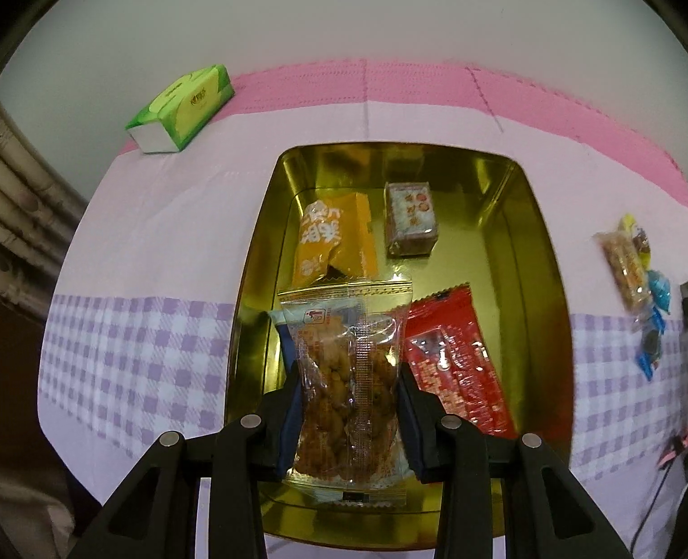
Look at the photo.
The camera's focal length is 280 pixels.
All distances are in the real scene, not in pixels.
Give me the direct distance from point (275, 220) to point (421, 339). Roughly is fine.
5 inches
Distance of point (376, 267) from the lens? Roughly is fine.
7 inches
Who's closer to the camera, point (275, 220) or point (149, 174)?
point (275, 220)
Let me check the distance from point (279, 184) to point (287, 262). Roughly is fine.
2 inches
